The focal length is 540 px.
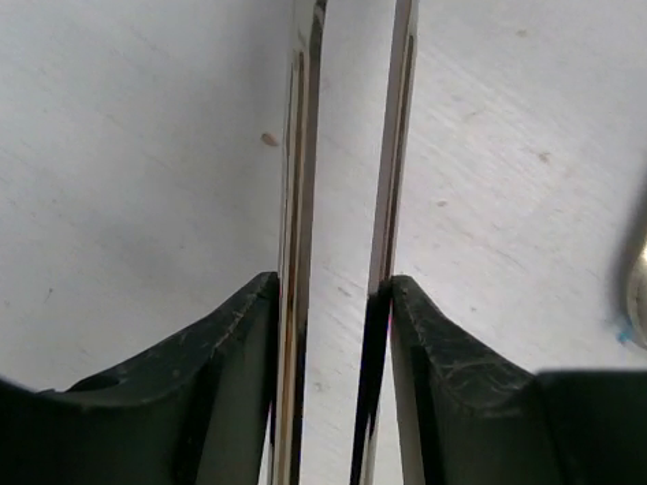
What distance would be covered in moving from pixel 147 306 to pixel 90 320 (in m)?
0.024

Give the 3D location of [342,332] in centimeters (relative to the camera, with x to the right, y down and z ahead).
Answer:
(0.8, 3.8, 22.6)

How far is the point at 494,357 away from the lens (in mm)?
88

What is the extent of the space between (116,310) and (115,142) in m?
0.068

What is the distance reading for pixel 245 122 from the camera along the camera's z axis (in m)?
0.204

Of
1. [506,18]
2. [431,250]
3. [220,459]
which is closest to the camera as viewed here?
[220,459]

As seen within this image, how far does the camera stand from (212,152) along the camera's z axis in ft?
0.680

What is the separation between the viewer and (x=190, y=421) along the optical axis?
0.244ft

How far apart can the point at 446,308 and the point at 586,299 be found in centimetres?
5.9

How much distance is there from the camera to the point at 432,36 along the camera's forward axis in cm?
19.4

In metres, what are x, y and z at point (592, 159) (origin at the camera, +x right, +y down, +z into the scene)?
(0.106, -0.033, 0.205)

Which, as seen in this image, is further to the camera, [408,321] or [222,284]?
[222,284]

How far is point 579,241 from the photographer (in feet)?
0.700

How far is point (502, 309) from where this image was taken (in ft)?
0.728

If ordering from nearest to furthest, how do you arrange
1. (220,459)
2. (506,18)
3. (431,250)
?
1. (220,459)
2. (506,18)
3. (431,250)

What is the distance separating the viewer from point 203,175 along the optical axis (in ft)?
0.687

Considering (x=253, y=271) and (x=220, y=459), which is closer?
(x=220, y=459)

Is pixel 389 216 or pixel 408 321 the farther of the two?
pixel 389 216

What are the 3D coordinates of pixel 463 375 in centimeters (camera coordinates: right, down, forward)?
(2.1, 2.0, 7.9)

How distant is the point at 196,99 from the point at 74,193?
0.061 m

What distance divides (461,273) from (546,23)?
0.332 ft

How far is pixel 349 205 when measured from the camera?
212 millimetres

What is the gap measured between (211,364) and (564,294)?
0.178 metres
